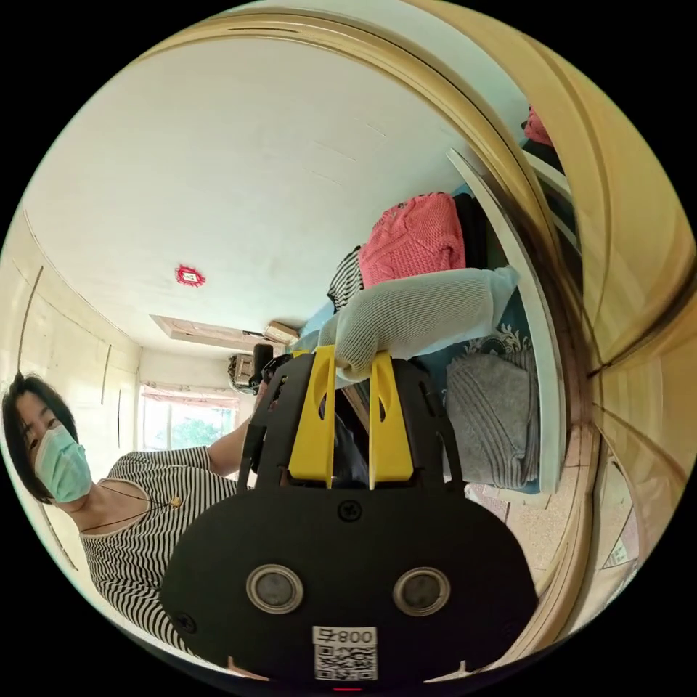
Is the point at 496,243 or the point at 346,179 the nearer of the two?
the point at 496,243

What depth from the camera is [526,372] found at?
0.302m

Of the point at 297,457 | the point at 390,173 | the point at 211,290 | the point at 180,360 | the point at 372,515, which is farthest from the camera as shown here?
the point at 180,360

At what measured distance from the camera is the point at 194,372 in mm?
3587

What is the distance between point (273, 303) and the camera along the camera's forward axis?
59.89 inches

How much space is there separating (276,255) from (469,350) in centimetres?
101.4

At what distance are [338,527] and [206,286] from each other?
5.443 feet

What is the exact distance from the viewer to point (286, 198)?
645 millimetres

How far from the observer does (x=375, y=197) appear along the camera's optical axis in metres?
0.648

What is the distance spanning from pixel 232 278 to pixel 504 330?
1.428 m

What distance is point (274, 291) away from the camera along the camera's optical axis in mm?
1348

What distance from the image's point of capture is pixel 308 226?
80.4cm

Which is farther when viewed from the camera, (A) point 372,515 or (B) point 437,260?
(B) point 437,260

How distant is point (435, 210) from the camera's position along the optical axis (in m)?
0.318

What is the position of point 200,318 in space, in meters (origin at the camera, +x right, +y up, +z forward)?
(-1.533, 0.368, 1.770)

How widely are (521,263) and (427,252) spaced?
0.519ft

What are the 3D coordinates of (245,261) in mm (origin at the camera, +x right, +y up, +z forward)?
(-593, 526, 1011)

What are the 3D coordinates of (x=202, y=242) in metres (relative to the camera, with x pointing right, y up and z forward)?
(-0.772, 0.584, 0.814)

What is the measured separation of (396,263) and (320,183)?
1.762 ft

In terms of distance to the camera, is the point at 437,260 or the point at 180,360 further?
the point at 180,360

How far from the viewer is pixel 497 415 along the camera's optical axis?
0.337 metres

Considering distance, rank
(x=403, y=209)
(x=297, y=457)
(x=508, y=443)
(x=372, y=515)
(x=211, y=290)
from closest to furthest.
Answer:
(x=372, y=515), (x=297, y=457), (x=508, y=443), (x=403, y=209), (x=211, y=290)

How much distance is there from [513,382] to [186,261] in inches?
61.93
